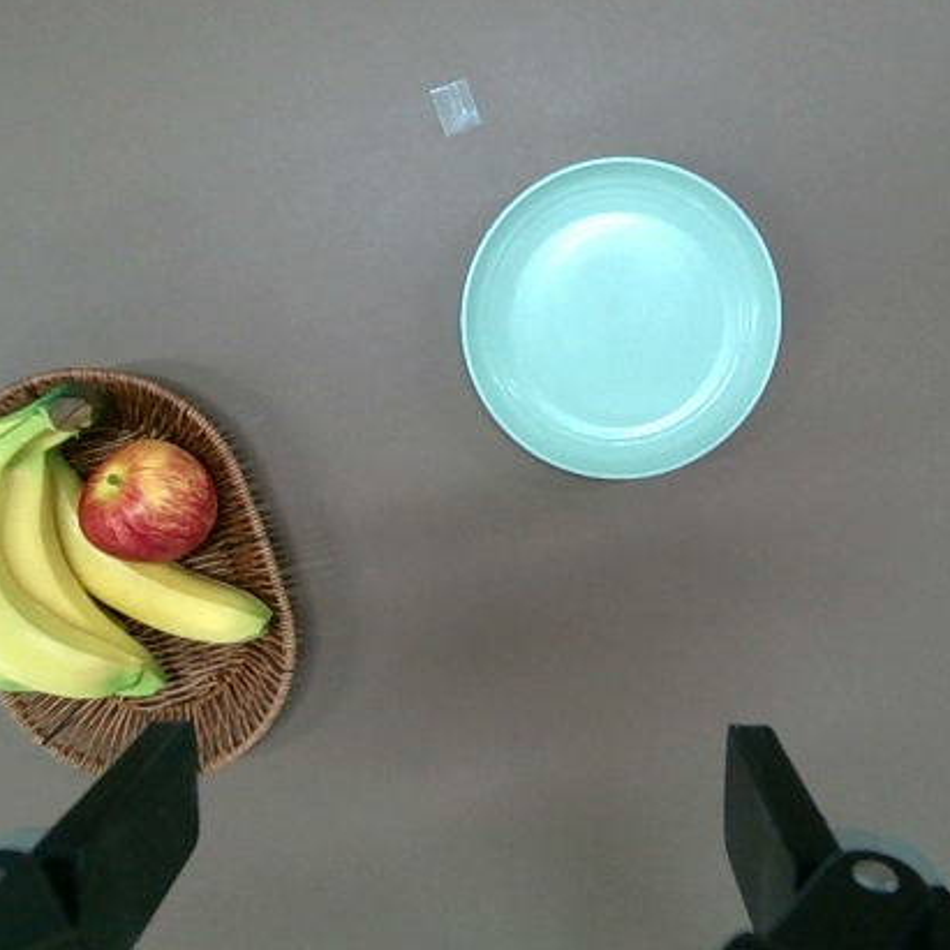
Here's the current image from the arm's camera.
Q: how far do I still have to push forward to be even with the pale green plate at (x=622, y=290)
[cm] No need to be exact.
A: That'd be 42 centimetres.
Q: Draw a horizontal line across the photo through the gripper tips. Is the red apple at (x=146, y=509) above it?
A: Yes.
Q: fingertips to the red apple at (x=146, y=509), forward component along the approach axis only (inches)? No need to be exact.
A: 14 inches more.
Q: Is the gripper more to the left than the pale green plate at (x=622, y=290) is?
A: yes
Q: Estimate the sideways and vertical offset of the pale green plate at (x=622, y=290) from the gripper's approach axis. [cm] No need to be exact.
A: Shift 7 centimetres to the right and 10 centimetres up.
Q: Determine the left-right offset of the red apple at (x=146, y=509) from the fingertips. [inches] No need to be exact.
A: Approximately 8 inches to the left.
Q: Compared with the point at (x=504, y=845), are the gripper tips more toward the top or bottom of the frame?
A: The gripper tips are nearer the top of the frame than the point at (x=504, y=845).
